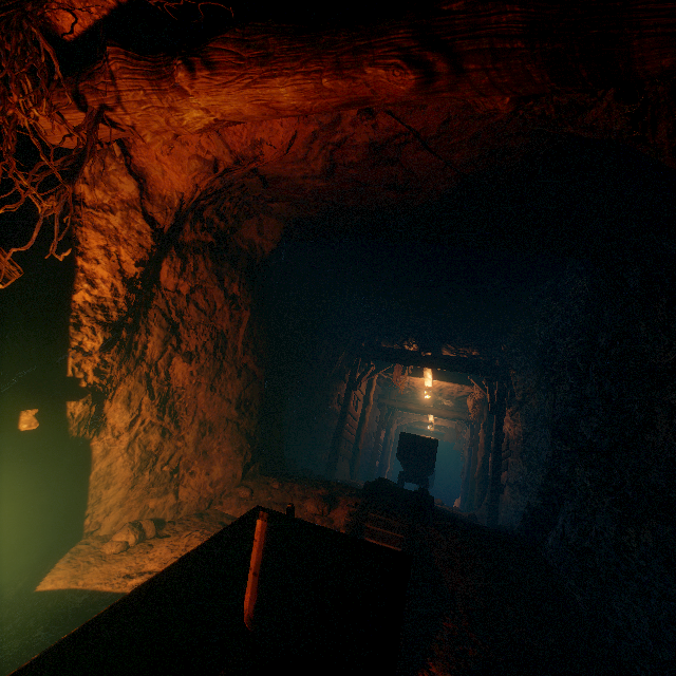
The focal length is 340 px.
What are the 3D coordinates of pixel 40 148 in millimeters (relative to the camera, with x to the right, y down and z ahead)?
(-1446, -922, 1644)

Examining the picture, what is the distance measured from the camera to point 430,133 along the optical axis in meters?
2.74

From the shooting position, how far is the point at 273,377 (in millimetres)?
6570

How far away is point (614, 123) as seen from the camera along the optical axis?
2012 mm

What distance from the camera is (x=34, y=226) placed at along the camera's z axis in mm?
2455

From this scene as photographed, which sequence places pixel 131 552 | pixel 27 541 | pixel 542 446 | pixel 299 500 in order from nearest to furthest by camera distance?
pixel 27 541
pixel 131 552
pixel 299 500
pixel 542 446

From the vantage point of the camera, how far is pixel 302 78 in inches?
56.5

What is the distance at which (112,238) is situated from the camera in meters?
3.11

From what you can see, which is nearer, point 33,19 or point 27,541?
point 33,19

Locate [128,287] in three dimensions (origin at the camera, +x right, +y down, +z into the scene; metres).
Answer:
(-2.10, -0.50, 3.38)

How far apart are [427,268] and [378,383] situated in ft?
32.4

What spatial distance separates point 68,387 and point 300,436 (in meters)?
6.57

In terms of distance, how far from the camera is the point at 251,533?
212 cm

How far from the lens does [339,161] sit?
137 inches

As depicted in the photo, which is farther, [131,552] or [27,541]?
[131,552]

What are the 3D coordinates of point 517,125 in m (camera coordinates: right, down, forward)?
(1.33, -1.58, 2.51)

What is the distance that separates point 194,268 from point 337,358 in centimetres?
578

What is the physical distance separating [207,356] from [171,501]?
201 centimetres

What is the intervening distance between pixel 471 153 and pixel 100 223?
132 inches

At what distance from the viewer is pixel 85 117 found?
1883 mm

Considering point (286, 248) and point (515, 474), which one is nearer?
point (286, 248)

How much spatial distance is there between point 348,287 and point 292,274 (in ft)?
5.32

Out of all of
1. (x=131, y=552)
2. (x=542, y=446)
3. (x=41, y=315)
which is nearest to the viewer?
(x=41, y=315)
